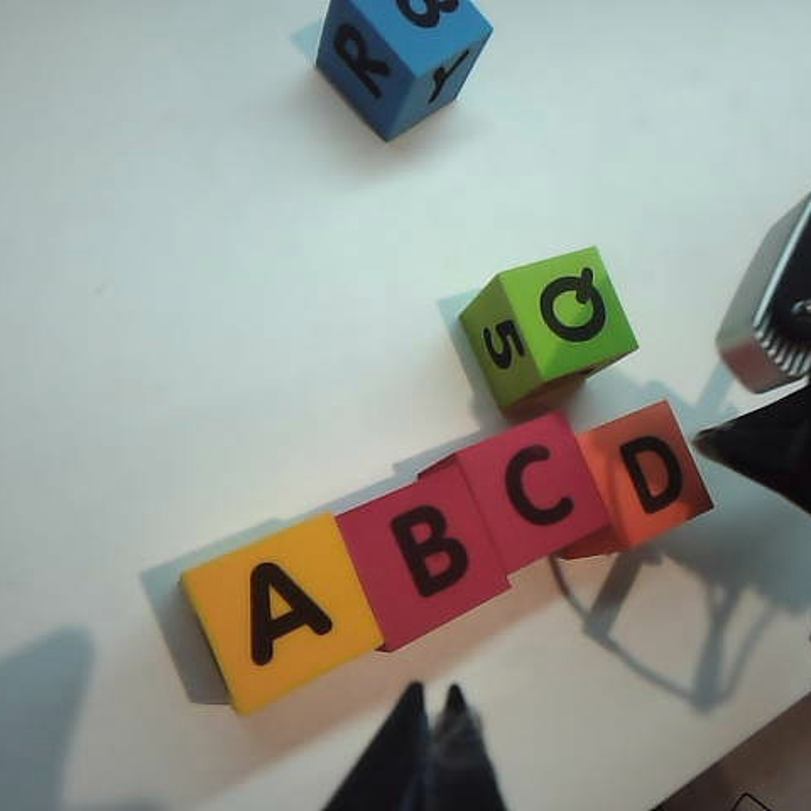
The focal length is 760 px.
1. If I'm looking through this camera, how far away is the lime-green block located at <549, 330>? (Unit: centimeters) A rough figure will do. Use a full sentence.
Relative to the camera, the lime-green block located at <549, 330> sits at a depth of 32 centimeters.
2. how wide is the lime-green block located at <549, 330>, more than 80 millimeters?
No.
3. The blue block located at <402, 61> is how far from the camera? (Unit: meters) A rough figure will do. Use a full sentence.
The camera is separated from the blue block located at <402, 61> by 0.32 meters.
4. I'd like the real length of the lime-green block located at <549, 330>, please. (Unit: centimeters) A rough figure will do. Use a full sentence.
Tip to tip, the lime-green block located at <549, 330> measures about 7 centimeters.
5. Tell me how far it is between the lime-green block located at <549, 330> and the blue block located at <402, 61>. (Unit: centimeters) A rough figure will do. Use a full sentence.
Taking depth into account, the lime-green block located at <549, 330> and the blue block located at <402, 61> are 13 centimeters apart.
